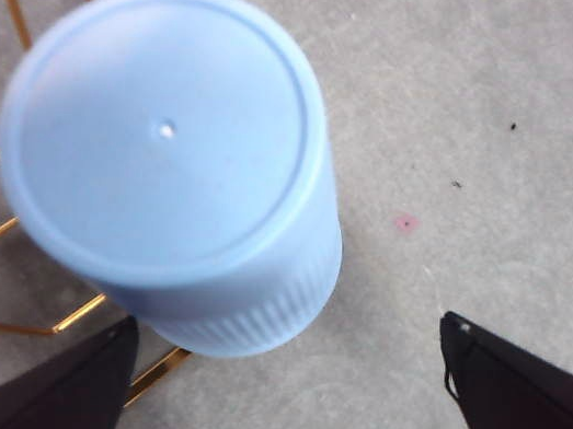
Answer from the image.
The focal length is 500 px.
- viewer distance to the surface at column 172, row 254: 8.1 cm
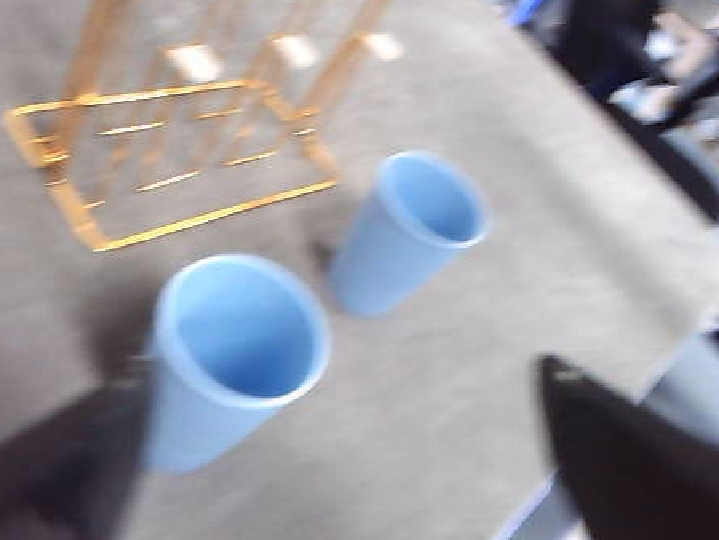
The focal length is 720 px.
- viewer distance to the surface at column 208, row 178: 54.4 cm
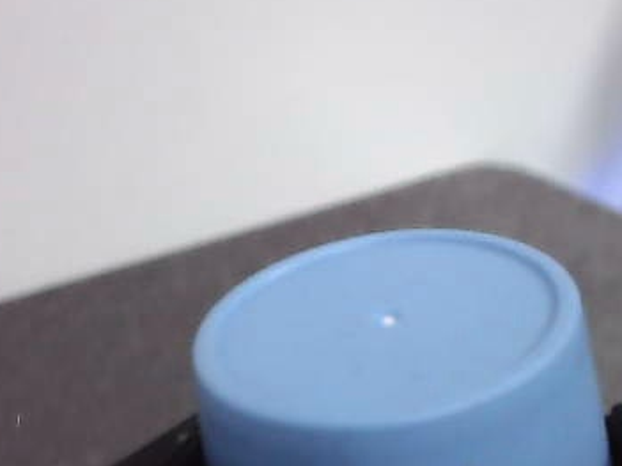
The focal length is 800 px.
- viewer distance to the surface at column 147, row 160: 63.8 cm
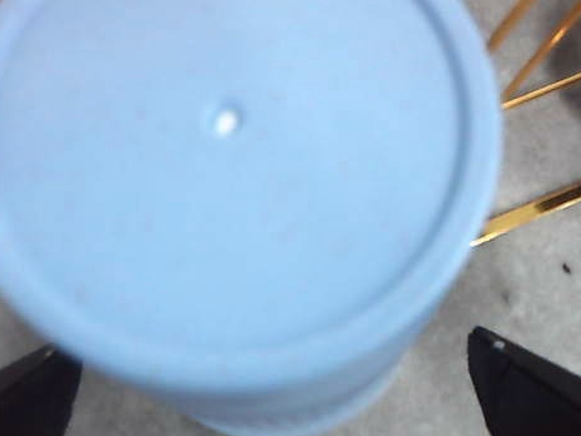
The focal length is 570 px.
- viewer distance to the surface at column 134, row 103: 6.5 cm
